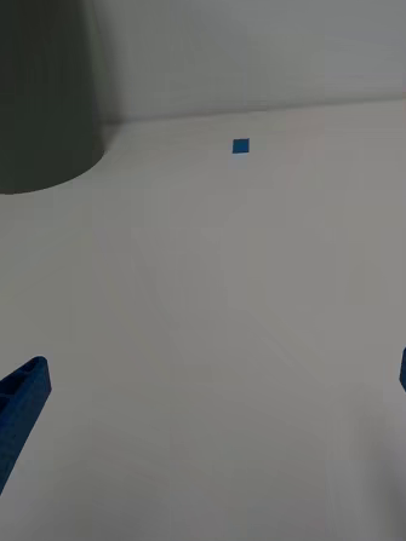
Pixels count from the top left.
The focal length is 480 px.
Which is more close to camera, the spot at pixel (184, 504) or the spot at pixel (179, 260)? Reply in plain English. -> Pretty sure it's the spot at pixel (184, 504).
how far behind the spot at pixel (395, 236), depth-wise, is the spot at pixel (184, 142)? Reply in plain English. -> The spot at pixel (184, 142) sits 18.8 centimeters further back.
Depth of the spot at pixel (372, 361) from the viewer? Reply in plain English. -> Estimated at 28.6 centimeters.
what is distance of the spot at pixel (362, 168) to the camera
Reply in plain English. -> Looks like 46.9 centimeters.
Say the depth of the spot at pixel (19, 500). Reply in plain English. -> Somewhere near 24.9 centimeters.
Work out how far the spot at pixel (19, 500) is from the spot at pixel (372, 361). Reply in plain English. -> My estimate is 20.5 centimeters.
